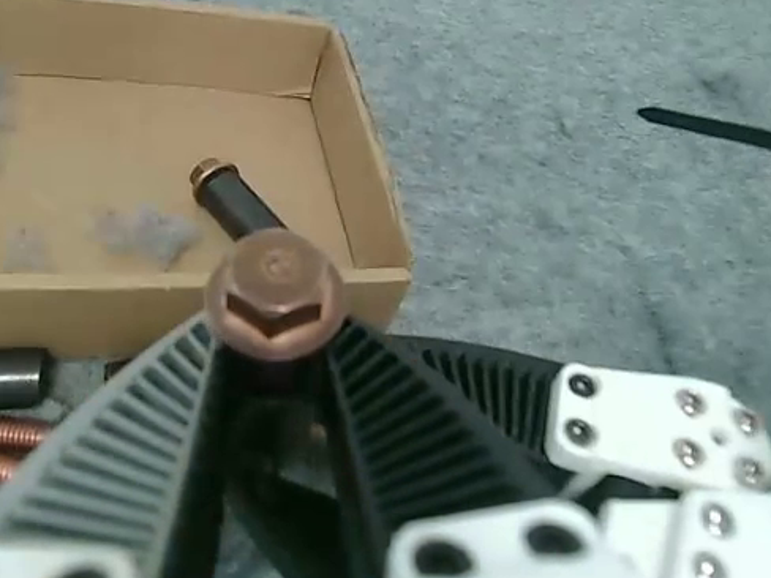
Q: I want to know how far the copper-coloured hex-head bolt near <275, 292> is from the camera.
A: 11.2 centimetres or so.
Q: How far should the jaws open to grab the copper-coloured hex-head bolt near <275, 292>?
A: Roughly 2.1 centimetres.
